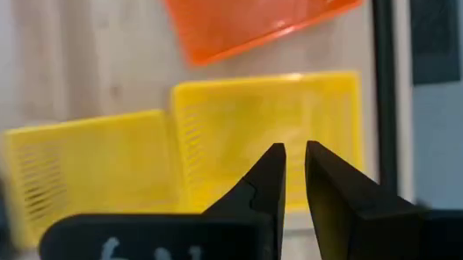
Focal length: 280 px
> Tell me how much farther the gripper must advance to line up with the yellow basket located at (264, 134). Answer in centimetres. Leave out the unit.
18.7
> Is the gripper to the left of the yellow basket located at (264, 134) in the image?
no
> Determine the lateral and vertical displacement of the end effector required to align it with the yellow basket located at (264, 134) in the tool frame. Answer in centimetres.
1.5 to the left, then 8.5 down
